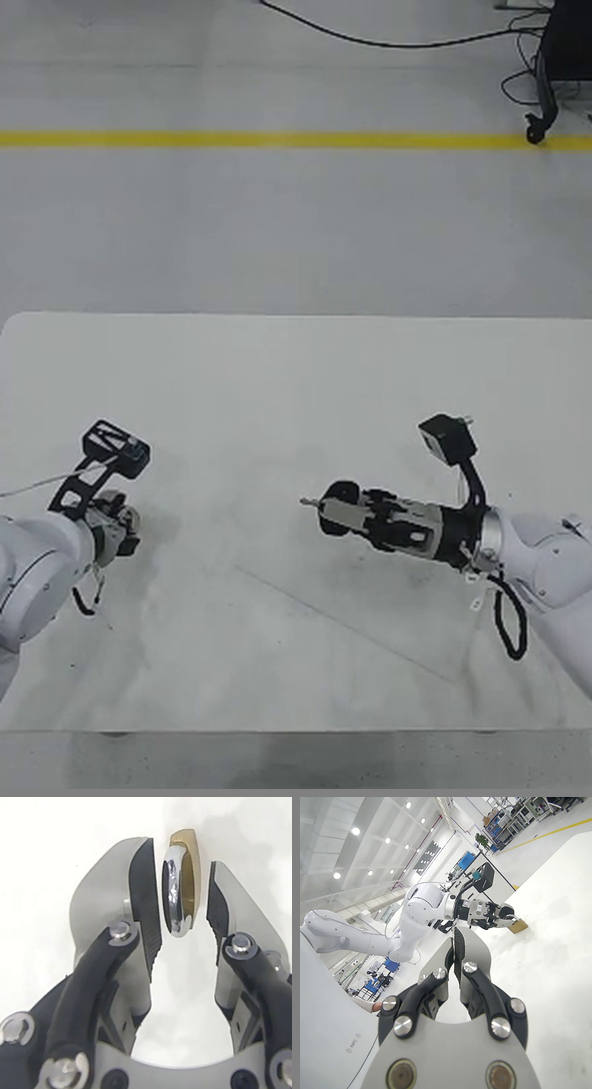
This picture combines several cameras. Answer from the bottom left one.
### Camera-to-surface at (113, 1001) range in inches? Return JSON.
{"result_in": 3.4}

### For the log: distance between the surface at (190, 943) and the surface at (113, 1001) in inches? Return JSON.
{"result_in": 4.2}

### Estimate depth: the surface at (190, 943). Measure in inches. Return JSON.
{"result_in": 7.3}

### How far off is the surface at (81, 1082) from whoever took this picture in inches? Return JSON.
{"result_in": 2.6}

